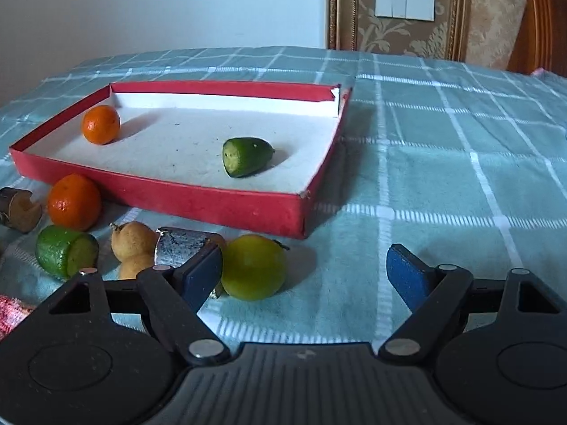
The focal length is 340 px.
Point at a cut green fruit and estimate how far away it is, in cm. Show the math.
Position in the image: (245, 155)
Endpoints: (222, 159), (273, 152)
Span in the image = √((273 − 222)² + (159 − 152)²) = 51 px
Physical span ≈ 4.1 cm
Depth = focal length × physical span / span in the image = 340 × 4.1 / 51 = 27.3 cm
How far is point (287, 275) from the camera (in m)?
0.182
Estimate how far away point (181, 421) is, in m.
0.037
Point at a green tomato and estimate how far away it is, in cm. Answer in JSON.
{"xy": [254, 264], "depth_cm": 15.1}
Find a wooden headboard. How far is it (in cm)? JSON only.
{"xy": [560, 20], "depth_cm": 77.0}
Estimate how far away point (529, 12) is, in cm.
77.7
